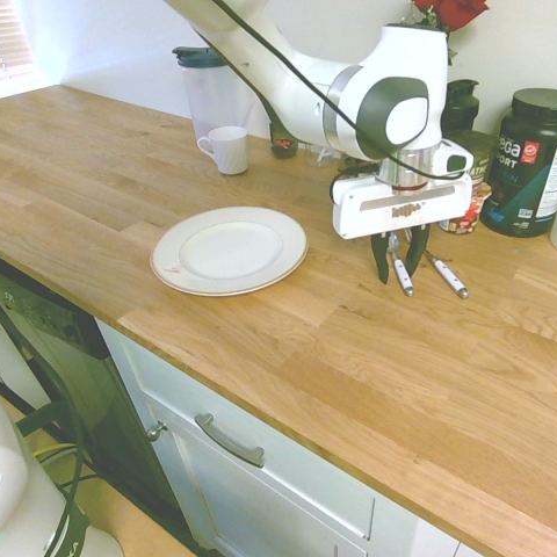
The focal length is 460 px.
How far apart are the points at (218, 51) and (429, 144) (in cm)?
25.8
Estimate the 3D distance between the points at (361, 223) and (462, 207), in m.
0.15
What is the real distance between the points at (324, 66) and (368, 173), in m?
0.14
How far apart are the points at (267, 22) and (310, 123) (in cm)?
10.4
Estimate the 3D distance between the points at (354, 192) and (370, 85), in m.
0.16
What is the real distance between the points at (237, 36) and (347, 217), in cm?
25.5
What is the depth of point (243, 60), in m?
0.45
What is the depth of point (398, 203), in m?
0.61
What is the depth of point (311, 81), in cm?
48.5
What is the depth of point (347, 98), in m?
0.45
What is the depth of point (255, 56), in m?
0.45
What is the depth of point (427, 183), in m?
0.60
